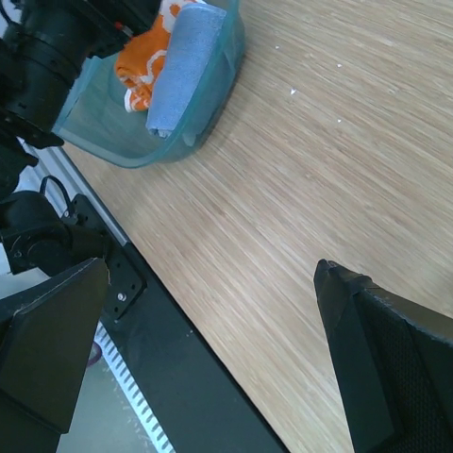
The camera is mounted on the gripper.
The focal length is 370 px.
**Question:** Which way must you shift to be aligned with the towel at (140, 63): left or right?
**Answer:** Hmm, left.

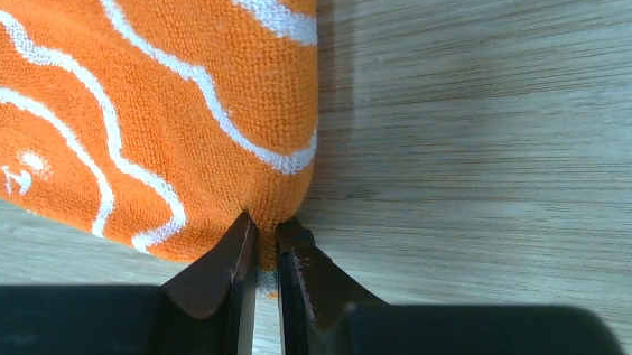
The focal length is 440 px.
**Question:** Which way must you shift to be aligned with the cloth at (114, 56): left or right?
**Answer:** Hmm, left.

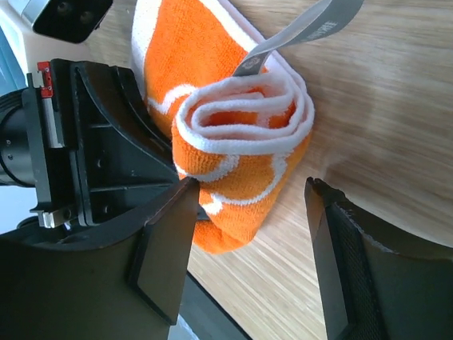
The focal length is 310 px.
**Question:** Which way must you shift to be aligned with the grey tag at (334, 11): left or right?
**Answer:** Hmm, right.

